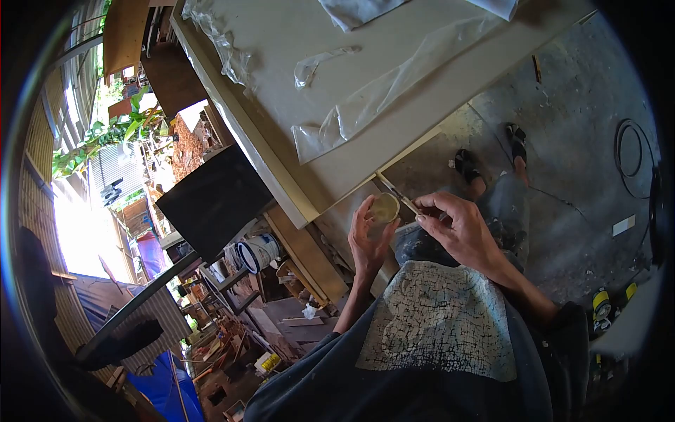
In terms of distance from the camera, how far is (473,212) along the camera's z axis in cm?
22.9

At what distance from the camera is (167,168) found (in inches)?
87.47

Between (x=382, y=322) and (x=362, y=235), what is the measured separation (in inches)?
7.24

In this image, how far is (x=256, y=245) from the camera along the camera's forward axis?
3.784ft

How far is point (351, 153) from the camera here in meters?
0.156

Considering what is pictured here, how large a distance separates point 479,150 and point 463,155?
0.105 meters

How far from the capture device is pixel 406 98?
0.374ft

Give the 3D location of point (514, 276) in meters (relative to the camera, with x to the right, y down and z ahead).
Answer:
(0.230, 0.081, 0.203)

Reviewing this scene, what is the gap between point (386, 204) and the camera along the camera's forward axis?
411mm

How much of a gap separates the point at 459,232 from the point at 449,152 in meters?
1.028

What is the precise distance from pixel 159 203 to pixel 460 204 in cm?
123.1

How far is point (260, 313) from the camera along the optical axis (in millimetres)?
2521

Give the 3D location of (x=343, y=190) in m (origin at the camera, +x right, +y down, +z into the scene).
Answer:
(0.005, -0.019, 0.175)

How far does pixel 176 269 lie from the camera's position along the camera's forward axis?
0.833 meters

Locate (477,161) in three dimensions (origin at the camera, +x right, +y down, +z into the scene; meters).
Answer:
(0.757, -0.287, 0.969)

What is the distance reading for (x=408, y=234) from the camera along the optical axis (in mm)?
543
